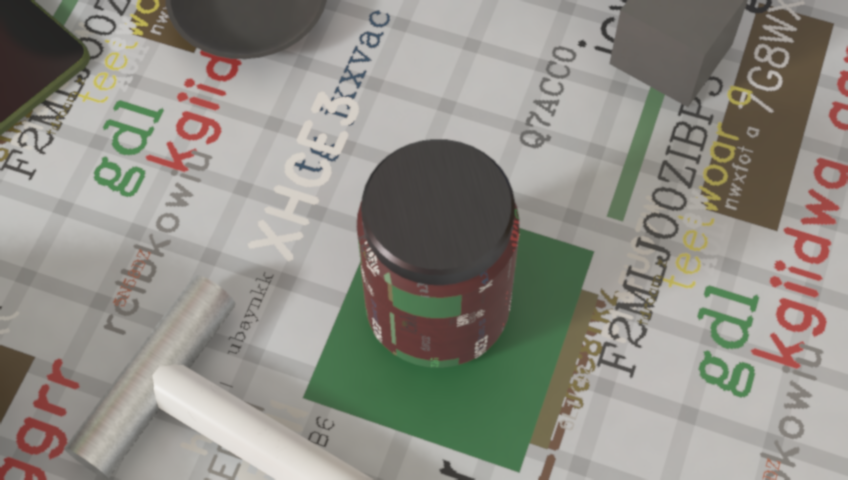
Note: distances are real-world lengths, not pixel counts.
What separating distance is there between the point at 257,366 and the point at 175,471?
0.068 meters

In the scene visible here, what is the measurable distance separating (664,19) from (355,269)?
0.218m

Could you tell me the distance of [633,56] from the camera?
0.765m

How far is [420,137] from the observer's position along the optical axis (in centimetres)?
76.5

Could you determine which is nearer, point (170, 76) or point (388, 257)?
point (388, 257)

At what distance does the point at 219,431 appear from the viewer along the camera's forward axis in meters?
0.665

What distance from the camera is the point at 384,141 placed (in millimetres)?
764

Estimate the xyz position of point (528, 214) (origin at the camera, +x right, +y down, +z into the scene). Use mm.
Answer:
(58, -14, 742)

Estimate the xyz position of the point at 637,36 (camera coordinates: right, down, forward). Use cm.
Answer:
(11.9, -11.3, 74.8)

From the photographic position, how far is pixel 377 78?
0.783 meters

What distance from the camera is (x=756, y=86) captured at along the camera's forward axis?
2.553 feet

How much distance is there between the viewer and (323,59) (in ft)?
2.588

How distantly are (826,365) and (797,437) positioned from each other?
0.144ft

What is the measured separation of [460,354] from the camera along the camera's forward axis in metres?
0.684

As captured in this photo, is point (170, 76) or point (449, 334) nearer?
point (449, 334)

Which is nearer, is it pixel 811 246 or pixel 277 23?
pixel 811 246

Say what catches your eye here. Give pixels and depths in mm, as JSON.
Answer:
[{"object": "cube", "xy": [675, 42], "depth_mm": 731}, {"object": "jar", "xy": [438, 251], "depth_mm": 604}]

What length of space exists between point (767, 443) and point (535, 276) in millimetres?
148
